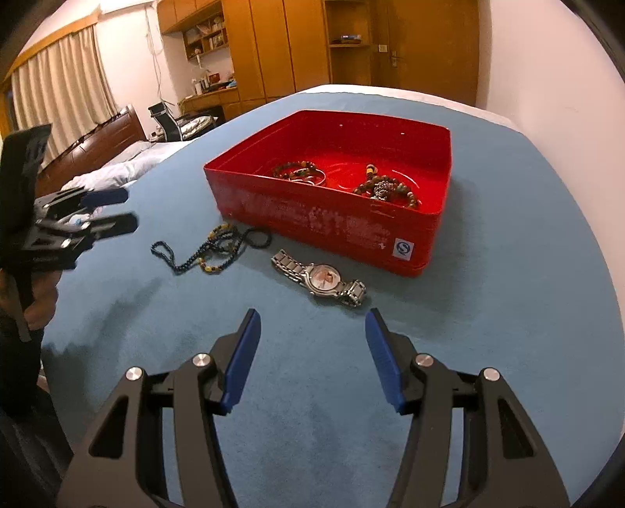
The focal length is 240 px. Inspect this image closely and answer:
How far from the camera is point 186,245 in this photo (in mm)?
246

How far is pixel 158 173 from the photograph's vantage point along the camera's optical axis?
430 mm

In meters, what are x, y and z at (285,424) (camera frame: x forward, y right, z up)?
(0.122, -0.017, -0.106)

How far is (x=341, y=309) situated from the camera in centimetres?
17.7

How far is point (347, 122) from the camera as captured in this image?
1.091 ft

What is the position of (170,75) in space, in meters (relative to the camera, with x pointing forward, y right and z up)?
(2.112, -1.949, 2.462)

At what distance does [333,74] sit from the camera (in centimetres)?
165.8

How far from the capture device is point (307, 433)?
0.117 meters

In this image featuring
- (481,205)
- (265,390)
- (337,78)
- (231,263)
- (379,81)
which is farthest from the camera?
(379,81)

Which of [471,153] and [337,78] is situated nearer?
[471,153]

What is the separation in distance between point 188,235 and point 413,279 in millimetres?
248

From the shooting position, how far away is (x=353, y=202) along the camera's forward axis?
0.549 ft

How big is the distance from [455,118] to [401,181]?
505mm

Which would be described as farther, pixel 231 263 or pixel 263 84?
pixel 263 84

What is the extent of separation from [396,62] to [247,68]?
4.916ft

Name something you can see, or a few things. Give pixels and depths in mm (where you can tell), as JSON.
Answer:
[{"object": "tray", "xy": [313, 219], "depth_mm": 201}, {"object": "table", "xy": [507, 273], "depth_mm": 177}, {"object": "beaded bracelet", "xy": [290, 169]}, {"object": "watch", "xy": [320, 277], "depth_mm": 191}, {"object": "bead necklace", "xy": [213, 250]}]

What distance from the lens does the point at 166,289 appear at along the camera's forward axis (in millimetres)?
205

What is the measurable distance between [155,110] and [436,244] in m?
2.586
